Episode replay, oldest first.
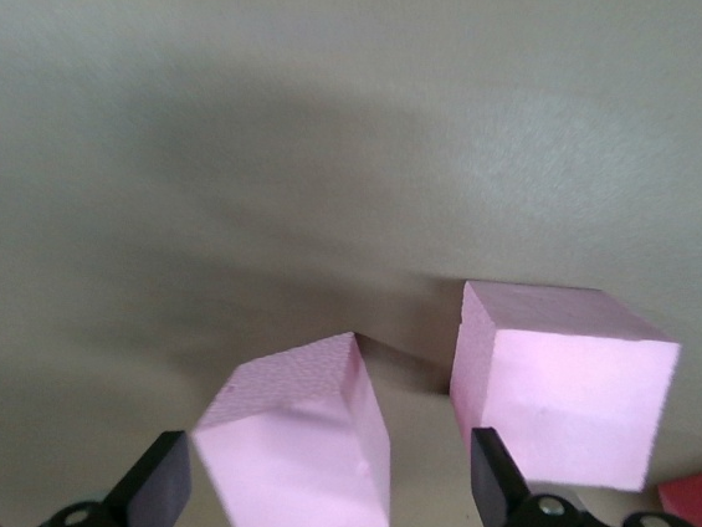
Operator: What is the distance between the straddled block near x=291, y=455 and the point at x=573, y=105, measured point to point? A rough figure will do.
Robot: 18 centimeters.
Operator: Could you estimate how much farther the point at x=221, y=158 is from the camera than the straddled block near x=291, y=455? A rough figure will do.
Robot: 4 centimeters.
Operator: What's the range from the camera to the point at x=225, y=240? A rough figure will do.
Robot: 22 centimeters.
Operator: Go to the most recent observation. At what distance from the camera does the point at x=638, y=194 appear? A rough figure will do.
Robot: 20 centimeters.
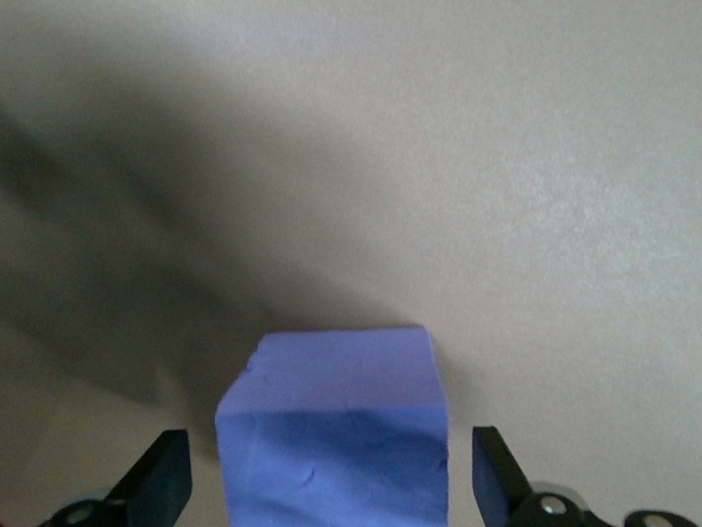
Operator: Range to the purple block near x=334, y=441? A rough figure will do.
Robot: 12 centimeters.
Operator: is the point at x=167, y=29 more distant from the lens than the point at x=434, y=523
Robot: Yes.
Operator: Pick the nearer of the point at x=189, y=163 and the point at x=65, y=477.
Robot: The point at x=189, y=163.
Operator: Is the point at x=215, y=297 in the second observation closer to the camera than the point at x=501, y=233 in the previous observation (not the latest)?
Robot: Yes.
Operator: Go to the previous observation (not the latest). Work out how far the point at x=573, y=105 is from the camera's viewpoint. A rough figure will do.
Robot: 19 centimeters.
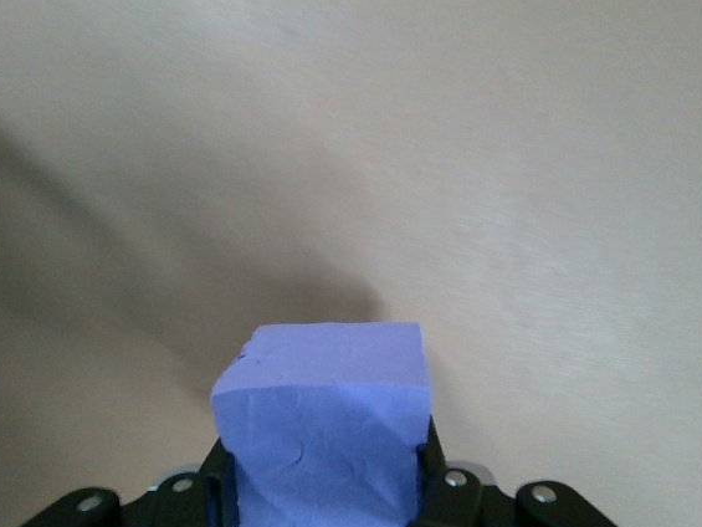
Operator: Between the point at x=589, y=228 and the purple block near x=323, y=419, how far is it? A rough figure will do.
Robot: 15 centimeters.
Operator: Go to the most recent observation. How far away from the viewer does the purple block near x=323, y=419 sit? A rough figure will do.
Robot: 12 centimeters.
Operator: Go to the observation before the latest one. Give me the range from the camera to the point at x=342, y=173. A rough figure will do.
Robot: 17 centimeters.
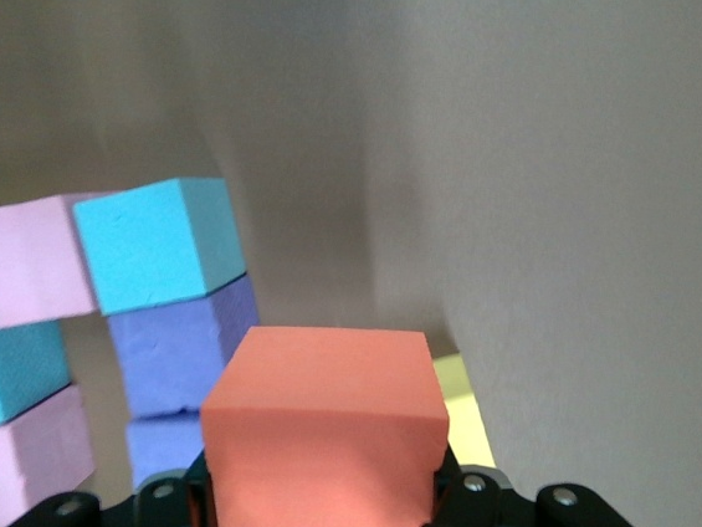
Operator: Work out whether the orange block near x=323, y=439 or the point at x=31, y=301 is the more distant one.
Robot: The point at x=31, y=301.
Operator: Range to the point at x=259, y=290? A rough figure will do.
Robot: 30 centimeters.
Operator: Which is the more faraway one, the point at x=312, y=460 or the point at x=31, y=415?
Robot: The point at x=31, y=415.
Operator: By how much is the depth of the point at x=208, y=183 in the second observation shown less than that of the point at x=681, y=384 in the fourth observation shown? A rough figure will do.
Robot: 11 centimeters.
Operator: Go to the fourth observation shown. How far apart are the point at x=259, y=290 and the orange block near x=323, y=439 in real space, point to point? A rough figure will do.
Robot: 19 centimeters.
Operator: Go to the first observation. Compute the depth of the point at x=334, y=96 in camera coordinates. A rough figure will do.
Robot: 20 centimeters.
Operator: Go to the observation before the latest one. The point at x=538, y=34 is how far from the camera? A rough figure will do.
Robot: 20 centimeters.
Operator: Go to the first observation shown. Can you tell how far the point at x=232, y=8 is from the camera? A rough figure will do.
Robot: 19 centimeters.
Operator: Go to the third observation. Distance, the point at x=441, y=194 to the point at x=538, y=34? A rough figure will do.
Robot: 8 centimeters.
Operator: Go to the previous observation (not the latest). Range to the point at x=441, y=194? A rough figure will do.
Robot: 21 centimeters.
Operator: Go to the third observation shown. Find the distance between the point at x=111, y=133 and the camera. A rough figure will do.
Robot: 21 centimeters.
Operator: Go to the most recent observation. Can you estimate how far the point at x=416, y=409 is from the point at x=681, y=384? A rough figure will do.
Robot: 24 centimeters.
